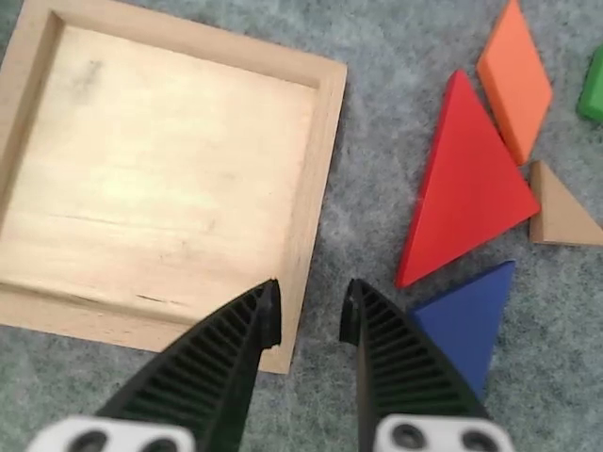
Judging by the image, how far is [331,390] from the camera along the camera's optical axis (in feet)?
0.531

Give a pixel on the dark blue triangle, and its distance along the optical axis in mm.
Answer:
(466, 315), 165 mm

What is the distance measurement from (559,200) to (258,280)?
129 mm

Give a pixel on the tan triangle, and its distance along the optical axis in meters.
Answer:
[558, 217], 0.177 meters

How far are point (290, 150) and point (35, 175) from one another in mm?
95

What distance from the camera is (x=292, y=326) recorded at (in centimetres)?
15.9

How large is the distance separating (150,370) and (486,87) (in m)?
0.175

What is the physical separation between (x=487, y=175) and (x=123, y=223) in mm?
144

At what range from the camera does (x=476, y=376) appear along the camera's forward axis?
0.534 ft

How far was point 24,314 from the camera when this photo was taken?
0.470 ft

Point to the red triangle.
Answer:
(466, 187)

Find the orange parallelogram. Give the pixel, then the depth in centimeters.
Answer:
(515, 81), 18.6 centimeters

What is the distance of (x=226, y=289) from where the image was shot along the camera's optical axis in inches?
6.34

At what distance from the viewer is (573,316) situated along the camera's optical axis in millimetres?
182

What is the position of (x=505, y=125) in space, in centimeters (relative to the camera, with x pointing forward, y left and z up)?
(18.5, -8.4, 4.4)

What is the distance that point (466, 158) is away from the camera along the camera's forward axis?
0.175 metres

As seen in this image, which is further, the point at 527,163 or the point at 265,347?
the point at 527,163

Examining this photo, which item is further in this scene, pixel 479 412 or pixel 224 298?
pixel 224 298

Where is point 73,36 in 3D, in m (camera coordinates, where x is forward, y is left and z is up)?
(0.166, 0.092, 0.074)

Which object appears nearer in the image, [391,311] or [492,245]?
[391,311]

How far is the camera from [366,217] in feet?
0.570
